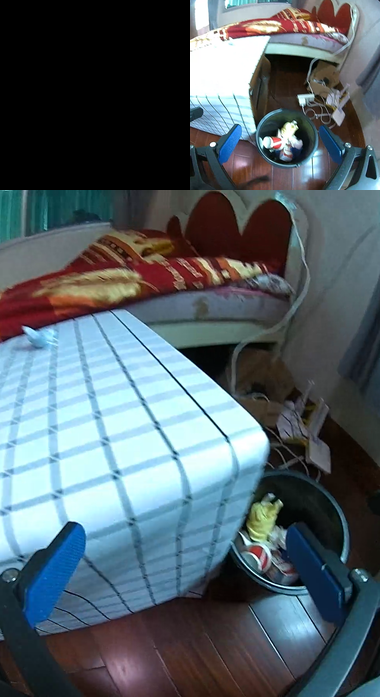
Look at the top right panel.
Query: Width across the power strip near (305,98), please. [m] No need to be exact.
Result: 0.09m
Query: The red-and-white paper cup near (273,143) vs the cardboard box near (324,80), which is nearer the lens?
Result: The red-and-white paper cup
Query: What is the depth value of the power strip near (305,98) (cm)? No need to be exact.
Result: 69cm
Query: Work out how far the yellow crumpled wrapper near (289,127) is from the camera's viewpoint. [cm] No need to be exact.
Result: 42cm
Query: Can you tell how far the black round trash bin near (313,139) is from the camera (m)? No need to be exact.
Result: 0.33m
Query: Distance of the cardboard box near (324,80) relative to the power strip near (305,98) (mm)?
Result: 364mm
